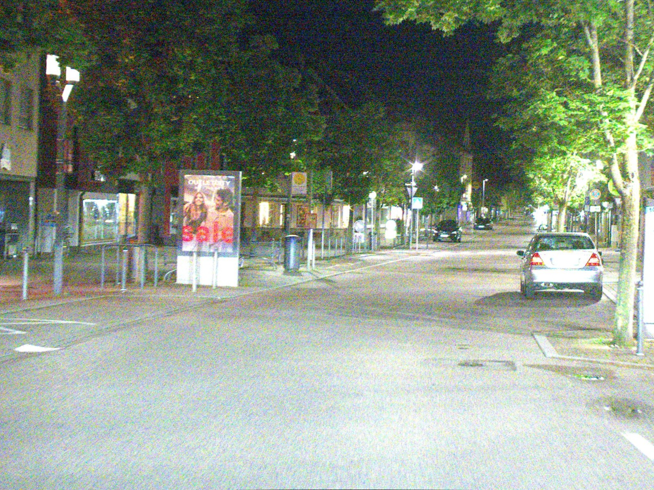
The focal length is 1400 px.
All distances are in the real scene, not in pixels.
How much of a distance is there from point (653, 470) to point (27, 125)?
121 feet

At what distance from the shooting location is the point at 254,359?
15555 millimetres

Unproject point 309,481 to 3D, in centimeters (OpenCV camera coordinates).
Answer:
(-10, 139, 832)

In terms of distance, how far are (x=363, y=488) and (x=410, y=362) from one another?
7.55m

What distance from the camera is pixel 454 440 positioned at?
1006 centimetres

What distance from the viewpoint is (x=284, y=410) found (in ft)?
37.3

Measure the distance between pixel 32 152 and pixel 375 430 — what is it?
35.6 metres

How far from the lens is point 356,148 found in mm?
65754

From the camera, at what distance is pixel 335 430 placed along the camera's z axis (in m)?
10.4

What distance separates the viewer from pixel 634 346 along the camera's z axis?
1772 centimetres

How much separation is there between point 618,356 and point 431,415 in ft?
20.0

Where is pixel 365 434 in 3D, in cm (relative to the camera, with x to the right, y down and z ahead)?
(28, 139, 1036)

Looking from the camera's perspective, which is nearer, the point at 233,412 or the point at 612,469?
the point at 612,469

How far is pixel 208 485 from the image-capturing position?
26.8 ft

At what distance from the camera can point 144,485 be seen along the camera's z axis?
26.7ft

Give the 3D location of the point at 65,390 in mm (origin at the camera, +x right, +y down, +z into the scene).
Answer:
(-2322, 1281, 12471)

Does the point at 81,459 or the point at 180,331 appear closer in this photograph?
the point at 81,459

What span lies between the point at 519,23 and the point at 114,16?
43.8 feet

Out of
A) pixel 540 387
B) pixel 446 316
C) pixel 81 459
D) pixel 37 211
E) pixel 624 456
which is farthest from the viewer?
pixel 37 211

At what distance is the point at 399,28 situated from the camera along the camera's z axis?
16611mm

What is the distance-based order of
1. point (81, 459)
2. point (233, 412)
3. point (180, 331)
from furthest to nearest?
point (180, 331), point (233, 412), point (81, 459)

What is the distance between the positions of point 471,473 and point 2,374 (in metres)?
6.39

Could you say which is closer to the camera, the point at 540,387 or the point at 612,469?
the point at 612,469
